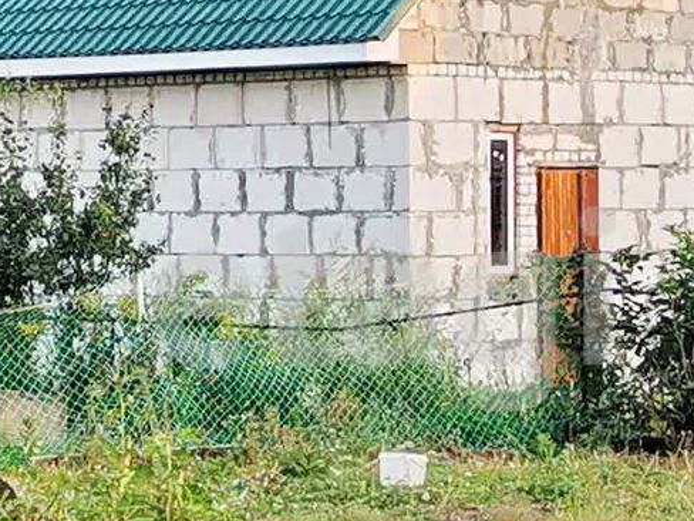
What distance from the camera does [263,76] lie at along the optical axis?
23.4 metres

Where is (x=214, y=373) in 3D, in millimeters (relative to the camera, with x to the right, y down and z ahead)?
(-986, 839, 21411)

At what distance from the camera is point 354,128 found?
23.0m

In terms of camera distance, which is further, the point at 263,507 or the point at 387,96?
the point at 387,96

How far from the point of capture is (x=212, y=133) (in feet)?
77.9

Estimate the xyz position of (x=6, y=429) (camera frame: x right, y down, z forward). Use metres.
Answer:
(-2.39, 1.18, 20.28)

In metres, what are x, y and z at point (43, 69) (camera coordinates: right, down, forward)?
(-2.57, -1.62, 24.48)

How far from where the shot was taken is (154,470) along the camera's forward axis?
1253 centimetres

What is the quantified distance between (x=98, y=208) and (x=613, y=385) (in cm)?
424

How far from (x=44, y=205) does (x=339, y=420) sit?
8.97 ft

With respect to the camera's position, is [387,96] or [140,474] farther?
[387,96]

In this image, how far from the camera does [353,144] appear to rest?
75.4ft

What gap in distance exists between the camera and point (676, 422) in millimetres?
21933

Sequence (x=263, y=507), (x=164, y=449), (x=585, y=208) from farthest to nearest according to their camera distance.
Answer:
(x=585, y=208) > (x=263, y=507) > (x=164, y=449)

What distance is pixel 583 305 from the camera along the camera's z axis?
23300 millimetres

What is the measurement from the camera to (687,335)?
72.8 feet

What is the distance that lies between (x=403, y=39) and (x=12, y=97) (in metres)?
3.48

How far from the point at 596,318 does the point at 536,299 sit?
1.94 ft

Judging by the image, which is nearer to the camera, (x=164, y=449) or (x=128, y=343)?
(x=164, y=449)

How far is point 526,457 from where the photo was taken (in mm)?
21056

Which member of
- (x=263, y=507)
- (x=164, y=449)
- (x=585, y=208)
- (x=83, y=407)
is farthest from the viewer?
(x=585, y=208)

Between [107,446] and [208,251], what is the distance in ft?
28.2

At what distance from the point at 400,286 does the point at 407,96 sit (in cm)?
151
